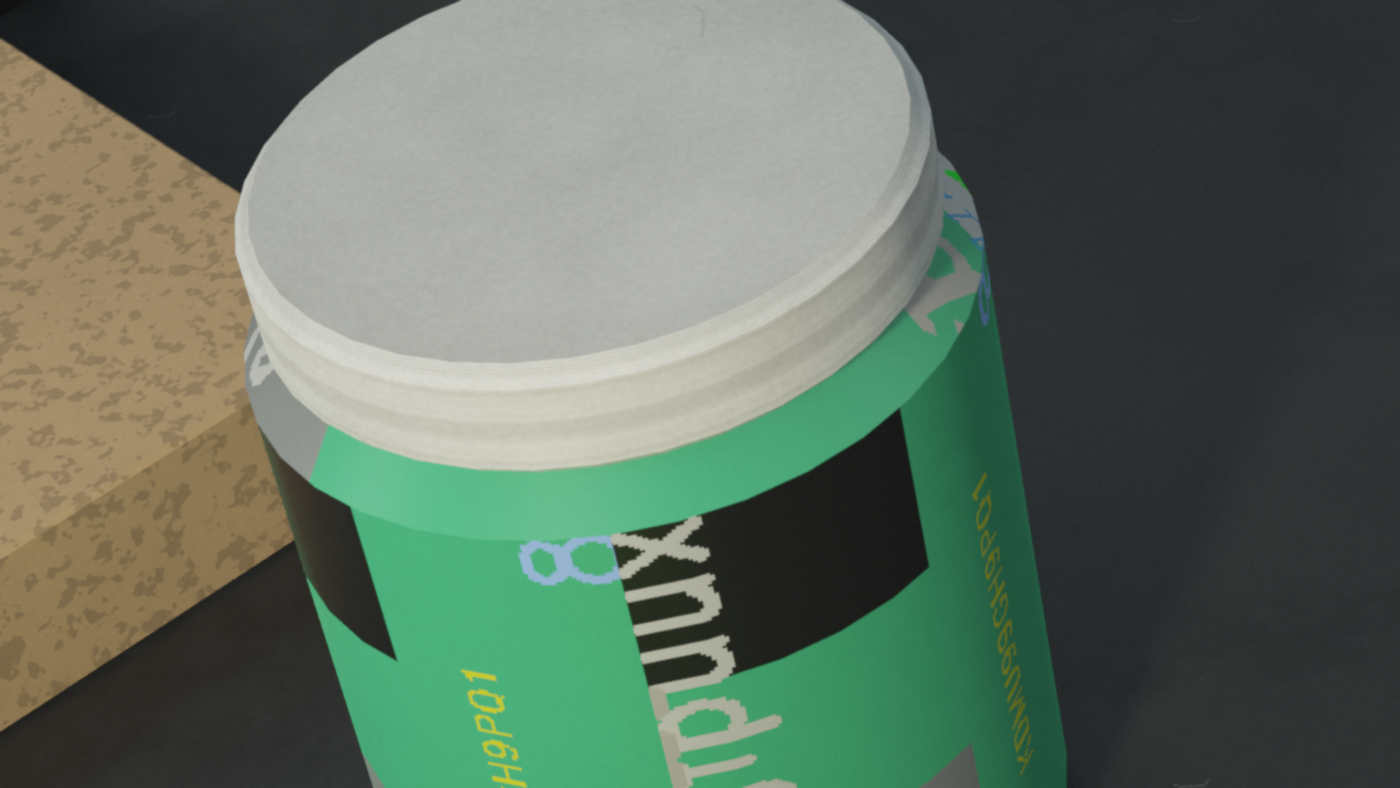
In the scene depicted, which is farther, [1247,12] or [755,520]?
[1247,12]

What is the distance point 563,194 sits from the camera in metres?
0.427

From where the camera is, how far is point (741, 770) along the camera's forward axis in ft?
1.425

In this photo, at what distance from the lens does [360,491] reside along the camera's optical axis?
16.63 inches

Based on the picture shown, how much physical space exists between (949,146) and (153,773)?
0.546ft

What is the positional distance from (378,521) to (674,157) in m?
0.052

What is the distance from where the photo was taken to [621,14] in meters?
0.453

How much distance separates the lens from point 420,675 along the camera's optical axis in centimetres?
43.6

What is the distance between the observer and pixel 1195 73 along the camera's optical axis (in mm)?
613

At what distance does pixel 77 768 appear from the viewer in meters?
0.532

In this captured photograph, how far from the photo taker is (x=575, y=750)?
43.3cm

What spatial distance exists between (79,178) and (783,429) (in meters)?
0.212

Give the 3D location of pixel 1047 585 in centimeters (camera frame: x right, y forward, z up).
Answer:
(4.7, 52.6, -2.6)

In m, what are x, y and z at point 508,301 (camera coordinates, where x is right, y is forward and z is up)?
(-0.020, 0.413, 0.010)

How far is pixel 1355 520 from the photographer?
52.6 cm

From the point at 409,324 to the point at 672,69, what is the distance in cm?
5.0

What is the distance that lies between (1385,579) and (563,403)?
15.5 centimetres

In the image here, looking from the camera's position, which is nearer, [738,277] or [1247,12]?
[738,277]

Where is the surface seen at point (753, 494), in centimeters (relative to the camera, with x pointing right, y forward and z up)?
(0.6, 41.2, -1.1)

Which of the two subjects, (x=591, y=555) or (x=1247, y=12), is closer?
(x=591, y=555)

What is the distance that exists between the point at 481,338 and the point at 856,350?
41 mm
